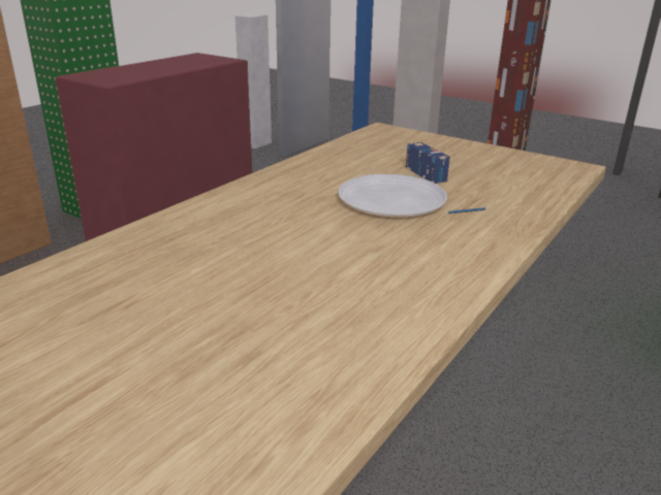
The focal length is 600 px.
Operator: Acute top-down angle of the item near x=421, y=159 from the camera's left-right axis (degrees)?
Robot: 65 deg
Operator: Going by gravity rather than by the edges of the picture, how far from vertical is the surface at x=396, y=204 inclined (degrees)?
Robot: 90 deg
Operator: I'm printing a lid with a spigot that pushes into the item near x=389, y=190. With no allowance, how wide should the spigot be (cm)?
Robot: 19 cm
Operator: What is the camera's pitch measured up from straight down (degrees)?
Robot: 63 deg
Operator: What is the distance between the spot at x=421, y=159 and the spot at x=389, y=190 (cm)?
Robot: 11 cm
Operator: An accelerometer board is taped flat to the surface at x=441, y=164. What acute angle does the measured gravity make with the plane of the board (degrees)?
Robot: 0 deg
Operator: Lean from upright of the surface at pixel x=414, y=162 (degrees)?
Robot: 0 deg
